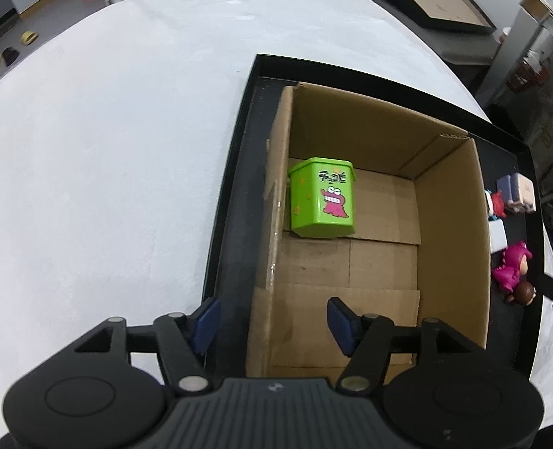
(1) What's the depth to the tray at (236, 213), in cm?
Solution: approx. 24.3 cm
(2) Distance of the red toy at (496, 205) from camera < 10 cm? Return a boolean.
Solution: false
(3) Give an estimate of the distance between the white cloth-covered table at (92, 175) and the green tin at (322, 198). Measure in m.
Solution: approx. 0.235 m
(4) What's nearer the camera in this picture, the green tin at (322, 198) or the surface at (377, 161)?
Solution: the green tin at (322, 198)
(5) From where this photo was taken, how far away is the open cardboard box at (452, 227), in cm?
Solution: approx. 19.4 cm
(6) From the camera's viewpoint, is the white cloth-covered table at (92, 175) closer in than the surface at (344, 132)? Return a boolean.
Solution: false
